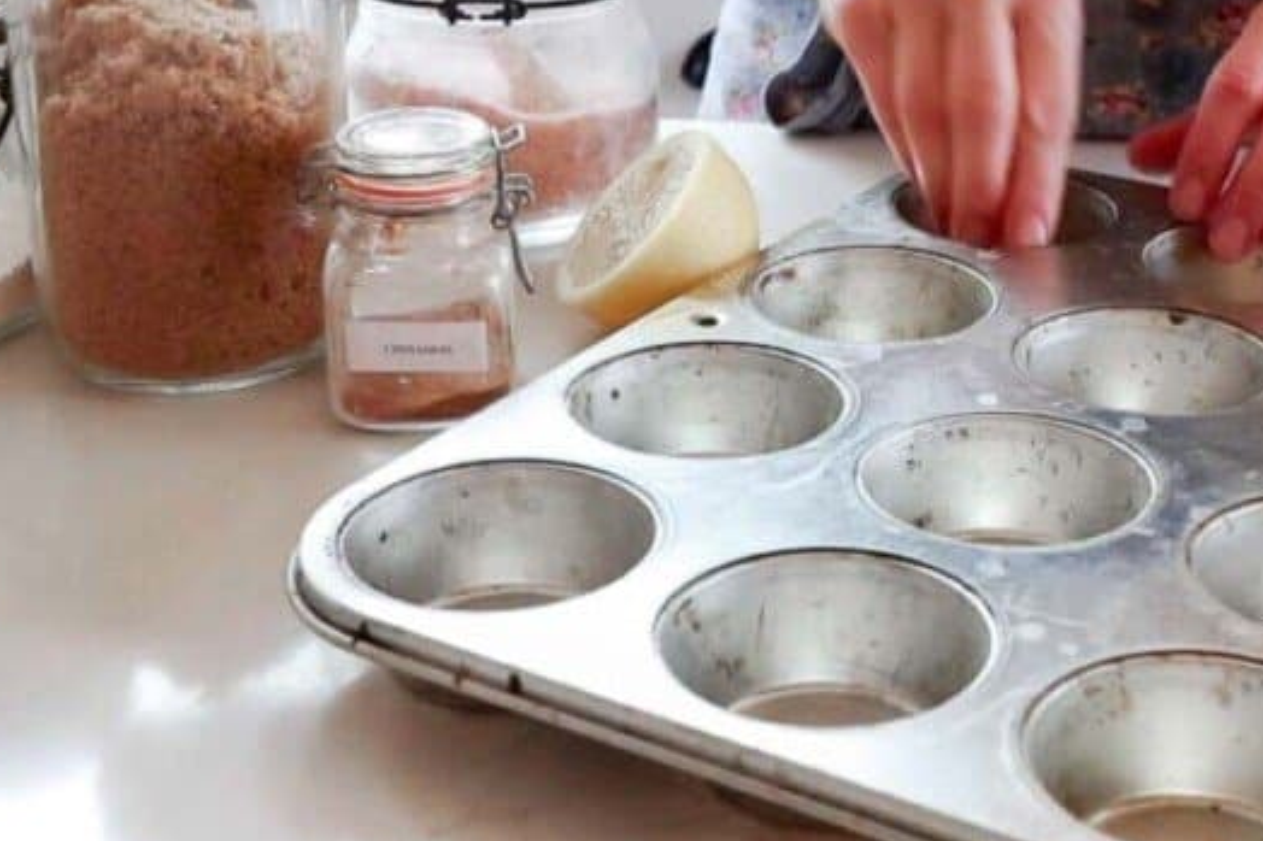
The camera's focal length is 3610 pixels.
Work out how far the jar with clamp lid at (509, 20) is from the camera's viewpoint. Report lengths in millimeters. Roughly is fine. Digits only. 1064
Work out how far the small jar of cinnamon at (420, 271) is from the camera's viewpoint. Report lengths in millimeters. Roughly is fine. Digits only. 931
Work out how far the muffin tin is from the camera's viewpoint. Report lengths in millimeters. Roughly is fine. Digits only. 886
Work out how far the surface at (73, 54) is from the camera's viewpoint. Report lengths in millimeters. Roughly is fine. Digits only. 940
